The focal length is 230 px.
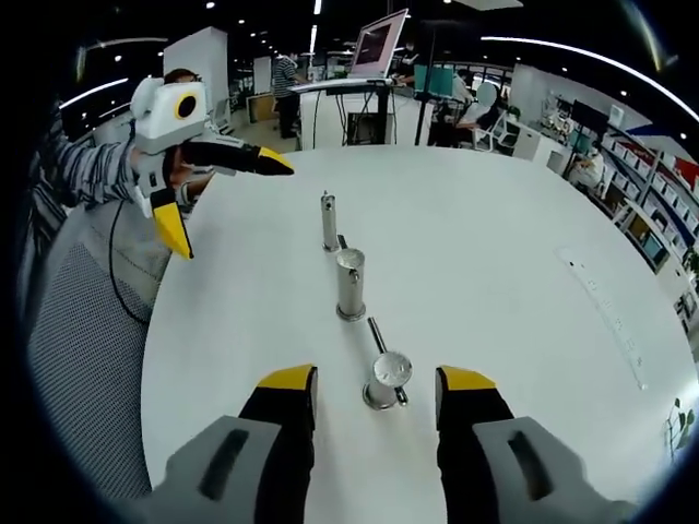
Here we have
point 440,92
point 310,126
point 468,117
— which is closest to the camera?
point 440,92

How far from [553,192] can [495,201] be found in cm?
33.9

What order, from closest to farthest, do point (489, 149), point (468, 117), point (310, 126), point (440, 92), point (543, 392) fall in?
point (543, 392) < point (440, 92) < point (310, 126) < point (468, 117) < point (489, 149)

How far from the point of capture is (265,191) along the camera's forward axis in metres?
0.35

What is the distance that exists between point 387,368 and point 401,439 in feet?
0.25

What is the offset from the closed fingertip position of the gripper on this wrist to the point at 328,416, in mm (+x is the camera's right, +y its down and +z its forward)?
(-29, 45, 15)

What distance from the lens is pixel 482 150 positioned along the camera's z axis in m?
1.98

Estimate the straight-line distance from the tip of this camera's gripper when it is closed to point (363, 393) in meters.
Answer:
0.04

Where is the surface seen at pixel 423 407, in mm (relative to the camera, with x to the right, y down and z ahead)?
(45, 105, 146)

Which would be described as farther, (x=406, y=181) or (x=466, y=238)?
(x=406, y=181)

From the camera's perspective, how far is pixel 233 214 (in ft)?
0.99

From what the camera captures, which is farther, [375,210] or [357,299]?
[375,210]

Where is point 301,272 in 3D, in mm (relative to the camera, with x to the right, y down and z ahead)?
(-63, 5, 232)

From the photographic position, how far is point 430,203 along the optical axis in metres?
0.34

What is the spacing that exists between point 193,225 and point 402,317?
327mm

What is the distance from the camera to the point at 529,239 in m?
0.30

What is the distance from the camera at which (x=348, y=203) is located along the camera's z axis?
0.33m

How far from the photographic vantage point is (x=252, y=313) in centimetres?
19.4

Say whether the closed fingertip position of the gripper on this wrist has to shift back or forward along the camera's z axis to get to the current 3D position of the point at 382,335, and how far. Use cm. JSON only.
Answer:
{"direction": "forward", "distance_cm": 6.3}

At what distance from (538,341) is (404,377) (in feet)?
0.59

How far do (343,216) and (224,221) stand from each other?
0.18 meters

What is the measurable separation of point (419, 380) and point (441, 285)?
0.340 ft

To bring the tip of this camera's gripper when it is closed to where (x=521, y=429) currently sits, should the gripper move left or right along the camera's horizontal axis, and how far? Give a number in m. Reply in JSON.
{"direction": "right", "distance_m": 0.044}

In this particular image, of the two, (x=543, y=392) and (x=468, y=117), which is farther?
(x=468, y=117)

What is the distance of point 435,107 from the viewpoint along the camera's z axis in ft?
5.73

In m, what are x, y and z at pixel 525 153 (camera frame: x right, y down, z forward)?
(2.216, -1.552, 2.288)

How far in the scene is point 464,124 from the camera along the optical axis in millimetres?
1814
